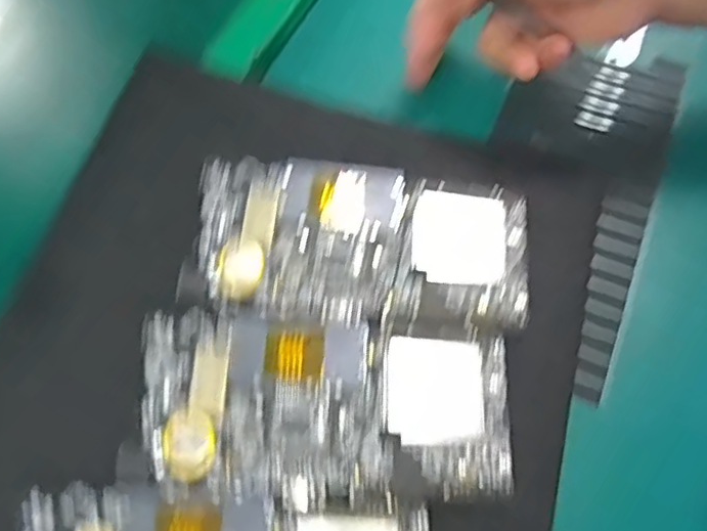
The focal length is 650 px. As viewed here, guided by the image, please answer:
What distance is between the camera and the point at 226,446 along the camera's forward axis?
26.6 cm

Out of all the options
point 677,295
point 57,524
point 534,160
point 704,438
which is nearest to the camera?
point 57,524

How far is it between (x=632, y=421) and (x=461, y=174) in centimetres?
14.8

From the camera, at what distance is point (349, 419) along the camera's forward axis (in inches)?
10.70

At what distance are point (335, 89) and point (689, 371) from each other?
101.4 centimetres

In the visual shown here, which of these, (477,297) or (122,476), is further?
(477,297)

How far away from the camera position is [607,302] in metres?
0.31

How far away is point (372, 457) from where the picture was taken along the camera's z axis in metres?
0.27

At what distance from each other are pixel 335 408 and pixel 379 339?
0.119 feet

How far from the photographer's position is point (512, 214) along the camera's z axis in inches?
12.42

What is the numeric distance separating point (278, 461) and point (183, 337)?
68 millimetres

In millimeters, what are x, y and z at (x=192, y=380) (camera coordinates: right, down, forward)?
(-67, 48, 273)

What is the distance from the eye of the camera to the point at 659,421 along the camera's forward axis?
0.28 metres

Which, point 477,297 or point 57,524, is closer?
point 57,524

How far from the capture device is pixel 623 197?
0.41 metres

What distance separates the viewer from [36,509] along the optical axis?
25.3 centimetres

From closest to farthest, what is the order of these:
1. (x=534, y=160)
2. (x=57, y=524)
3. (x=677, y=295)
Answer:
(x=57, y=524), (x=677, y=295), (x=534, y=160)

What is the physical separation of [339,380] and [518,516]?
91 millimetres

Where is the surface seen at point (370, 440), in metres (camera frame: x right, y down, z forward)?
(0.007, 0.073, 0.269)

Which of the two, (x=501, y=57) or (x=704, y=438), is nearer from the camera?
(x=704, y=438)

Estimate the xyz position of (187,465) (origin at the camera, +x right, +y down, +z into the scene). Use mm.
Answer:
(-66, 80, 261)

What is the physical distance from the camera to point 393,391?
10.88 inches

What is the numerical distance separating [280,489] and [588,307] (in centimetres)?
16.5
